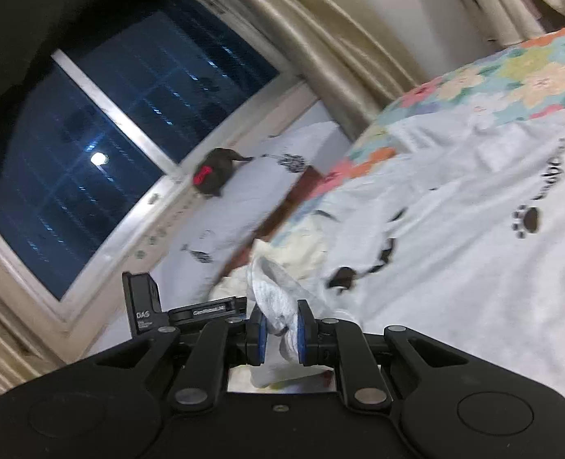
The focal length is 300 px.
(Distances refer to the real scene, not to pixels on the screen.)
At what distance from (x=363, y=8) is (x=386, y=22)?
0.533ft

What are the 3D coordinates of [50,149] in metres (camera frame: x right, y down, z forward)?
(-0.926, -0.330, 0.923)

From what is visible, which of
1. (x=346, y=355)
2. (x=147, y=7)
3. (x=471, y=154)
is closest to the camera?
(x=346, y=355)

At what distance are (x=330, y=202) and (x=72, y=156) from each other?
103.3 cm

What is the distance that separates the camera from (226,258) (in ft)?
2.422

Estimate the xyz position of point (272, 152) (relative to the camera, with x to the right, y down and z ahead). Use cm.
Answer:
(-2.8, -21.2, 82.1)

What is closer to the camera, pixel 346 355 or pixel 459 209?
pixel 346 355

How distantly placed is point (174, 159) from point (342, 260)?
0.902 meters

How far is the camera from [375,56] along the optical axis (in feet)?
3.429

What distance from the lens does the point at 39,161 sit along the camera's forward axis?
0.907m

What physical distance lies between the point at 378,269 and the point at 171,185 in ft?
2.871

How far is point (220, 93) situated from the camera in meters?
1.328

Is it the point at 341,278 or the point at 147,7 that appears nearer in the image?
the point at 341,278

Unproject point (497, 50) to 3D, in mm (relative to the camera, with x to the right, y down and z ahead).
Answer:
(792, -668, 758)

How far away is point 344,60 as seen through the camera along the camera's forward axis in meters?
1.001

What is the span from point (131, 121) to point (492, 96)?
1.160 metres

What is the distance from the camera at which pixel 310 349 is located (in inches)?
3.53

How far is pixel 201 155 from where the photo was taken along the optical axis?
3.572 ft

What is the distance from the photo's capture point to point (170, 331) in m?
0.085

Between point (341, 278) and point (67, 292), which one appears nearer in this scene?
point (341, 278)

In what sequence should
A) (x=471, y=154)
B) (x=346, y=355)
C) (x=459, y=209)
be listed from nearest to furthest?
(x=346, y=355) → (x=459, y=209) → (x=471, y=154)

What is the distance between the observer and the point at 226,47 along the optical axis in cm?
133.1

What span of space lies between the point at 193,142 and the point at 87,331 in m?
0.888
